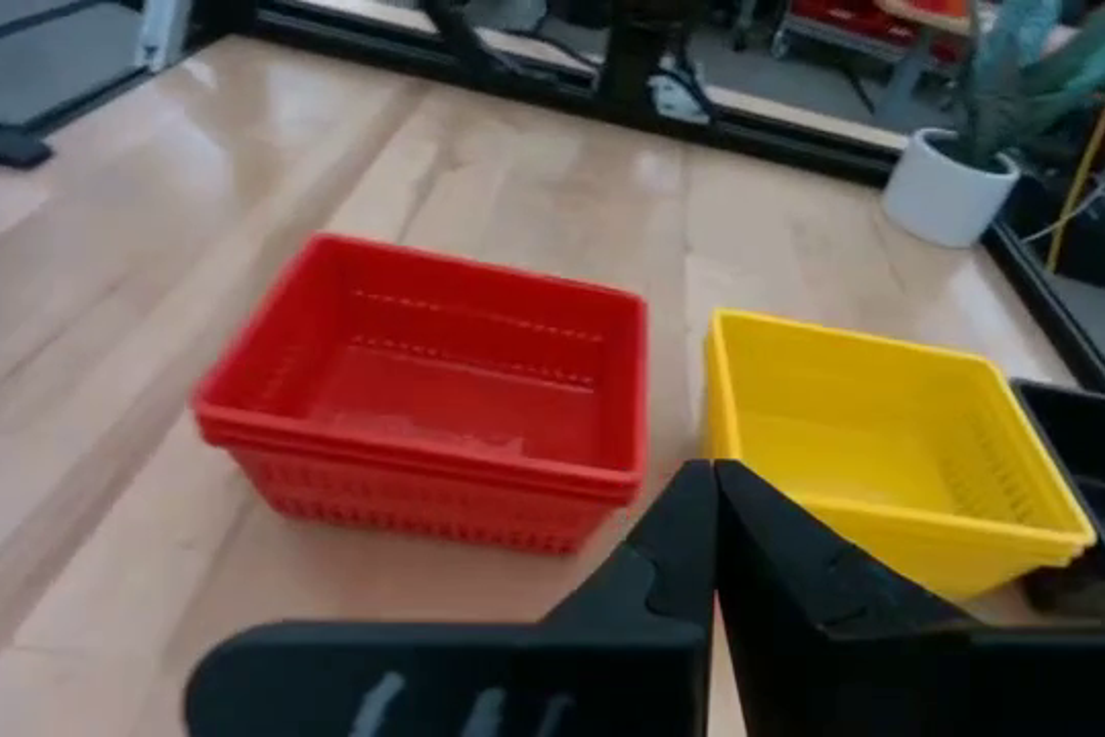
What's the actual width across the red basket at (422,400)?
Approx. 0.149 m
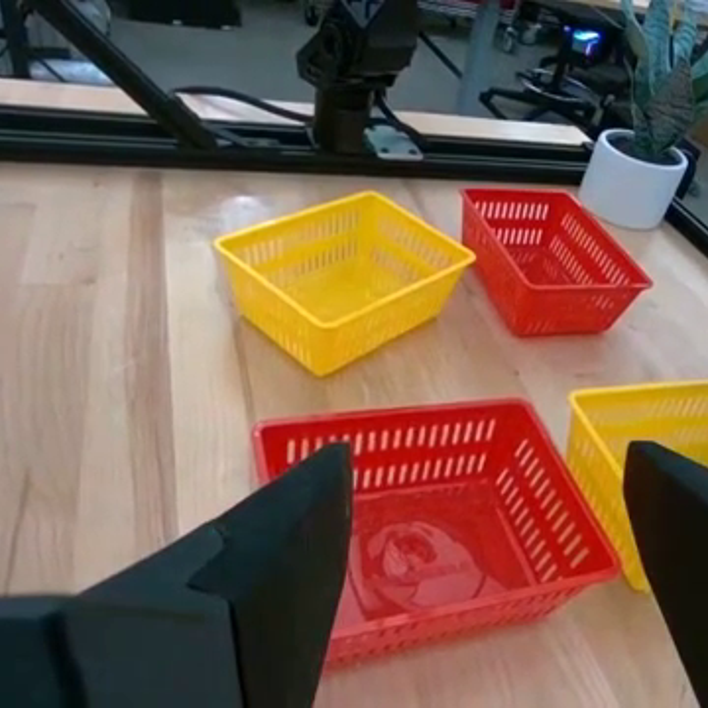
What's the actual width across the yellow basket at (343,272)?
Approx. 0.155 m
